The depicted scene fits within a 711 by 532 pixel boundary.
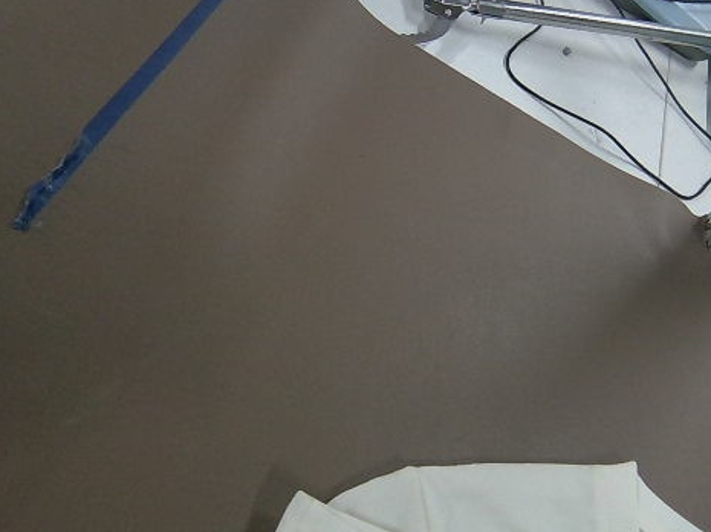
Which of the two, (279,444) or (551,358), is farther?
(551,358)

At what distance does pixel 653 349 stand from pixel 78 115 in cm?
34.9

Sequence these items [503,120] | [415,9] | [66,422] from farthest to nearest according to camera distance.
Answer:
[415,9] > [503,120] > [66,422]

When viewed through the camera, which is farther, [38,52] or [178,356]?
[38,52]

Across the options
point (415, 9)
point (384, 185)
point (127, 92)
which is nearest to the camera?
point (127, 92)

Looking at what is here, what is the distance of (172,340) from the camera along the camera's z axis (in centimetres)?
31.7

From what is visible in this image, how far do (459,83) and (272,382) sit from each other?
0.259 meters

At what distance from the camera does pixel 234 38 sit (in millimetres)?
420

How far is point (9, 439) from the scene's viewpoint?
275 millimetres

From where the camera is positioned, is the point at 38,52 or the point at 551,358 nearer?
the point at 38,52

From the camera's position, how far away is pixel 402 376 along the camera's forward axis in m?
0.352

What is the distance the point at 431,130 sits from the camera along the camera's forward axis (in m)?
0.447

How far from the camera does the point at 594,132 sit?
69.4 centimetres

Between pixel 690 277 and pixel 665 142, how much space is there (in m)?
0.313

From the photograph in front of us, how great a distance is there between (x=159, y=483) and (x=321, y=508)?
66 millimetres

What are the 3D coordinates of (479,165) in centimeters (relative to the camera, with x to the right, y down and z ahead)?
(7.9, -6.4, 44.8)

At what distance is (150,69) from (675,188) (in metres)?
0.536

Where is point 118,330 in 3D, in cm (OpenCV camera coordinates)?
(-10.0, 2.8, 31.1)

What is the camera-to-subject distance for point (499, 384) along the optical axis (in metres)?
0.371

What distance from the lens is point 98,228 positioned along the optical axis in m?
0.331

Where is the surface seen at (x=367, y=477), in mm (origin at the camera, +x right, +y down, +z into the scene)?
(6, 95, 320)

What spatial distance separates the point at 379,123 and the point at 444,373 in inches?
6.38

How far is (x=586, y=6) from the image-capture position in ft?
2.659
